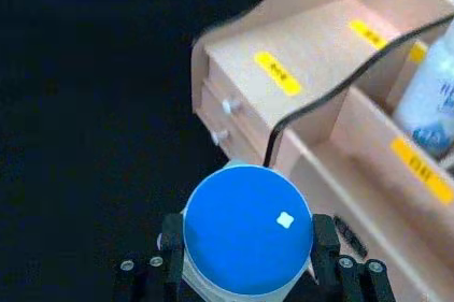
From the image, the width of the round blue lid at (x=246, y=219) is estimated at 46 millimeters.
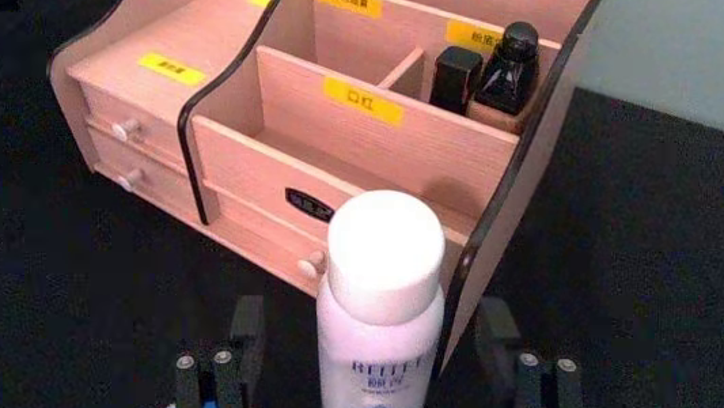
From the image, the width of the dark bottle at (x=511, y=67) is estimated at 23 millimeters.
